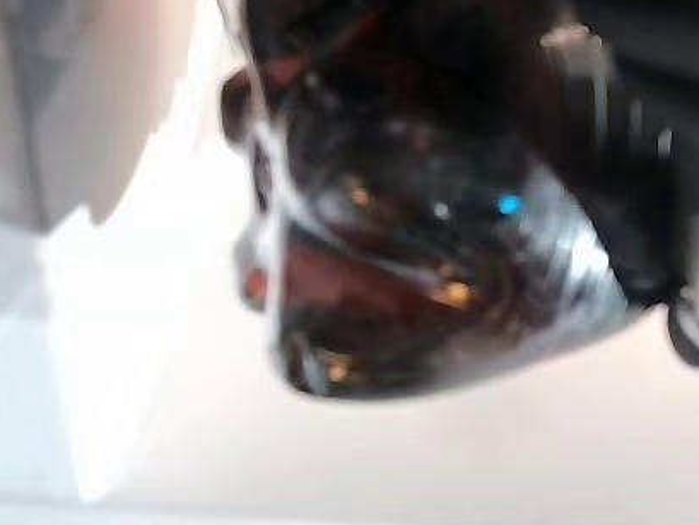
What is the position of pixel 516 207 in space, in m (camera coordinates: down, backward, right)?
(-0.008, -0.078, 0.025)

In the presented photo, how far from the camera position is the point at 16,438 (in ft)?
0.613

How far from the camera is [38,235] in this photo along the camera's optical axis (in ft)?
0.444

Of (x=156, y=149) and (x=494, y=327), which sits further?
(x=156, y=149)

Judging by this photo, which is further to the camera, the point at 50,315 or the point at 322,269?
the point at 50,315

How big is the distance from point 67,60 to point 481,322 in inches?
3.97

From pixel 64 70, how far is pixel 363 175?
0.254 ft

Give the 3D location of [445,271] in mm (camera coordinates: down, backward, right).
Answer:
(1, -81, 15)

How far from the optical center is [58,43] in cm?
11.4

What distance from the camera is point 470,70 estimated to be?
7.8cm

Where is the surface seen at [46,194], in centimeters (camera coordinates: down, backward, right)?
(-1.5, -12.9, -6.6)

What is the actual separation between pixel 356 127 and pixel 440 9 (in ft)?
0.070

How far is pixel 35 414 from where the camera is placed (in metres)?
0.179

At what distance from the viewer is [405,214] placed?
0.079 metres

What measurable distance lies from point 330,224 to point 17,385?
0.435 feet

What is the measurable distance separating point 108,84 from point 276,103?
75 mm

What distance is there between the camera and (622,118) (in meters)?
0.079

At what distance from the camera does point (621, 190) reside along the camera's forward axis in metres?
0.080

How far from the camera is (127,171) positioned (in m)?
0.160

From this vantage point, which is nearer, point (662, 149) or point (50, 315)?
point (662, 149)

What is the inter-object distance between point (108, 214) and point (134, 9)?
55 millimetres
